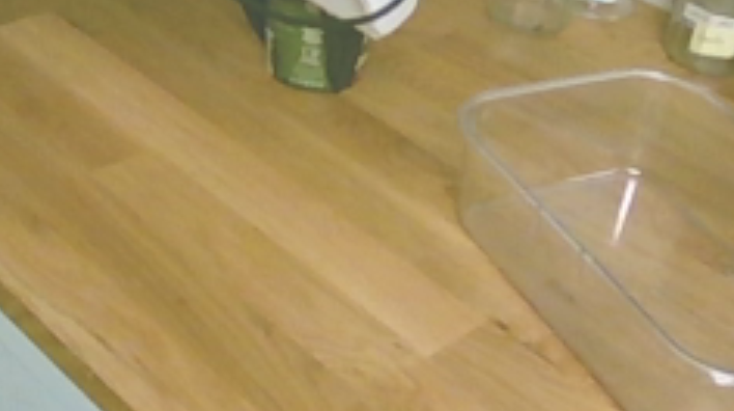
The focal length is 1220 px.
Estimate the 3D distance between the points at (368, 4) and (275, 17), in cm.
17.5
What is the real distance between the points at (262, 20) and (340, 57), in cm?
8.5
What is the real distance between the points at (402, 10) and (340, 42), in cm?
7.2
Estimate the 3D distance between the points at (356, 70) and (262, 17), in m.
0.081
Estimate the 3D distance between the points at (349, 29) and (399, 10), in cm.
6.5
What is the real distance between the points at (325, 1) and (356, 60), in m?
0.085
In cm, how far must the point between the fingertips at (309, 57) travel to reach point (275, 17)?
3.9
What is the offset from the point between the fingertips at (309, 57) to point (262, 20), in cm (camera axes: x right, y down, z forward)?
-3.4, -2.6, -0.7
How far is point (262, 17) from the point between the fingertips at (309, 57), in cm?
4.5
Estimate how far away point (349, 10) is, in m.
0.756
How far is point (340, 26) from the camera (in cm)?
79.5
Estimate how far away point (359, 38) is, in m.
0.827
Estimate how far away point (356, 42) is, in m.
0.826
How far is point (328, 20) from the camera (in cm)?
80.1
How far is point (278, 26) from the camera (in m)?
0.900
